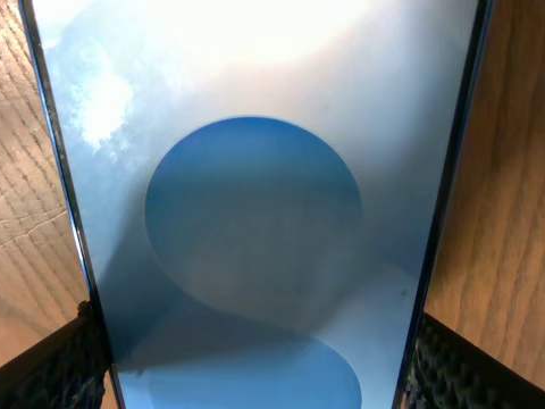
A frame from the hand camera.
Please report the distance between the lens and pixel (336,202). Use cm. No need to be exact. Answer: about 8 cm
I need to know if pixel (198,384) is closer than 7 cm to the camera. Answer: no
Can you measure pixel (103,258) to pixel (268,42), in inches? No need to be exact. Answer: about 2 in
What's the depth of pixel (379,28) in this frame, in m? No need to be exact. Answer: about 0.07 m
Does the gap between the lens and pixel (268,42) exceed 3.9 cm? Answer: yes
